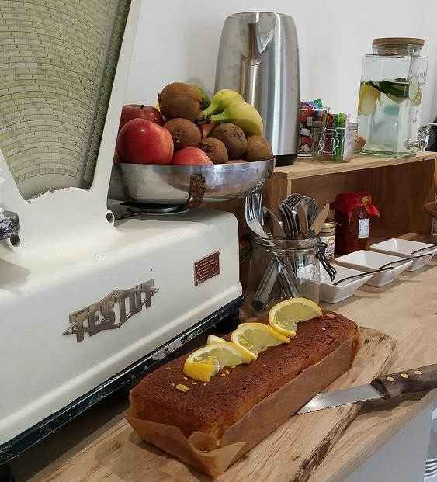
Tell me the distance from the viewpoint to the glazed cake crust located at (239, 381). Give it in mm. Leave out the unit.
1010
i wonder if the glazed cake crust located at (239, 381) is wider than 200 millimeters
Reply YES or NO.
NO
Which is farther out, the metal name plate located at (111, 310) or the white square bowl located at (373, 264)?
white square bowl
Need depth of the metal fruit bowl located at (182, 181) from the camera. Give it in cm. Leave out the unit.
111.6
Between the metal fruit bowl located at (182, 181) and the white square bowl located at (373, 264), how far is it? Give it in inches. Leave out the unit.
22.8
